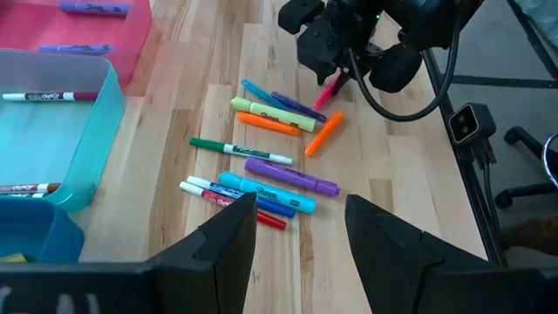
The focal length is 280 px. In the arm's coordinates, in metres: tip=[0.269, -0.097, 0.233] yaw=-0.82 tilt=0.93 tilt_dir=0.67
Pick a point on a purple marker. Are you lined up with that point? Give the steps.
Purple marker: pixel (256, 166)
Going straight down, the gripper lands at: (268, 294)
Gap right in the picture ≈ -0.020 m
Gap up in the picture ≈ 0.142 m
Picture right, in the arm's axes = (cos(yaw), sin(yaw)) = (cos(-0.82), sin(-0.82)) = (0.682, -0.731)
Picture up, in the arm's axes = (-sin(yaw), cos(yaw)) = (0.731, 0.682)
Move = gap right × picture right + gap up × picture up = -0.020 × (0.682, -0.731) + 0.142 × (0.731, 0.682) = (0.090, 0.111) m
Target = tip + move = (0.269, -0.097) + (0.090, 0.111) = (0.359, 0.014) m
Length of the move = √(0.090² + 0.111²) = 0.143 m
Lined up (within 0.02 m)? 0.143 ≥ 0.02, so no
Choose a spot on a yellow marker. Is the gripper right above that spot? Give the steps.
Yellow marker: pixel (242, 105)
Going straight down, the gripper lands at: (268, 294)
Gap right in the picture ≈ -0.043 m
Gap up in the picture ≈ 0.237 m
Picture right, in the arm's axes = (cos(yaw), sin(yaw)) = (cos(-0.82), sin(-0.82)) = (0.682, -0.731)
Picture up, in the arm's axes = (-sin(yaw), cos(yaw)) = (0.731, 0.682)
Move = gap right × picture right + gap up × picture up = -0.043 × (0.682, -0.731) + 0.237 × (0.731, 0.682) = (0.144, 0.193) m
Target = tip + move = (0.269, -0.097) + (0.144, 0.193) = (0.413, 0.096) m
Length of the move = √(0.144² + 0.193²) = 0.241 m
Lined up (within 0.02 m)? 0.241 ≥ 0.02, so no
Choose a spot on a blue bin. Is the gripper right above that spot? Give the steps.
Blue bin: pixel (49, 239)
Going straight down, the gripper lands at: (268, 294)
Gap right in the picture ≈ -0.199 m
Gap up in the picture ≈ 0.032 m
Picture right, in the arm's axes = (cos(yaw), sin(yaw)) = (cos(-0.82), sin(-0.82)) = (0.682, -0.731)
Picture up, in the arm's axes = (-sin(yaw), cos(yaw)) = (0.731, 0.682)
Move = gap right × picture right + gap up × picture up = -0.199 × (0.682, -0.731) + 0.032 × (0.731, 0.682) = (-0.112, 0.167) m
Target = tip + move = (0.269, -0.097) + (-0.112, 0.167) = (0.157, 0.070) m
Length of the move = √((-0.112)² + 0.167²) = 0.201 m
Lined up (within 0.02 m)? 0.201 ≥ 0.02, so no
